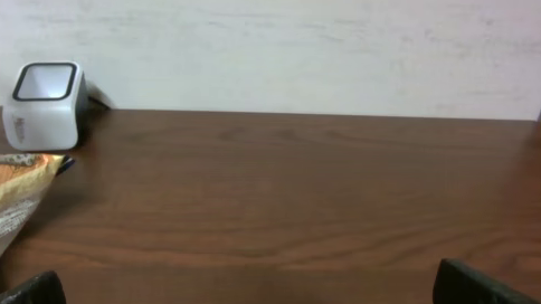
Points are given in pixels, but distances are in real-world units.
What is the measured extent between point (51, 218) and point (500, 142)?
1.997 feet

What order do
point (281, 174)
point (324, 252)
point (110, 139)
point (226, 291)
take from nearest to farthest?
point (226, 291)
point (324, 252)
point (281, 174)
point (110, 139)

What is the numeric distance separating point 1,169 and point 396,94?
0.543 metres

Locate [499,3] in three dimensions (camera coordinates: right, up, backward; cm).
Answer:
(32.5, 21.1, -55.1)

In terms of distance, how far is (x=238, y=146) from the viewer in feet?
1.633

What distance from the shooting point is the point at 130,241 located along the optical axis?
324 mm

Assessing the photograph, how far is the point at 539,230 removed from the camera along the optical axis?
0.386 metres

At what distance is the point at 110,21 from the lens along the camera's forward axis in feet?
1.702

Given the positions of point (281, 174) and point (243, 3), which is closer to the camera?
point (281, 174)

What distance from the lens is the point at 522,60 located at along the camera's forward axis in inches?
23.39

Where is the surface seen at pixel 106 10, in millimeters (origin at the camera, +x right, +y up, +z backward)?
(-236, 204, -511)

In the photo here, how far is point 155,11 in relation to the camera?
1.698 ft

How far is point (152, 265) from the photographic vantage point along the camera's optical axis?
0.992 ft

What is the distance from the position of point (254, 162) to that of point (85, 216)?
0.682 feet

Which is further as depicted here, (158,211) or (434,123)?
(434,123)

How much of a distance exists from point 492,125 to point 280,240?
46.6 cm

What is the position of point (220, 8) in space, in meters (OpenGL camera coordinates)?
(-0.072, 0.206, -0.523)

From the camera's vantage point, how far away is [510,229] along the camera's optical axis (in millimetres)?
384

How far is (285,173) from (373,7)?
0.925 ft

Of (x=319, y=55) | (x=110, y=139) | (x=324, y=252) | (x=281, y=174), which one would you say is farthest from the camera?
(x=319, y=55)

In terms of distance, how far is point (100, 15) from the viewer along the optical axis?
20.19 inches

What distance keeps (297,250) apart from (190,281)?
10.1 cm

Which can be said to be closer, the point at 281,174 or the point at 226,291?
the point at 226,291
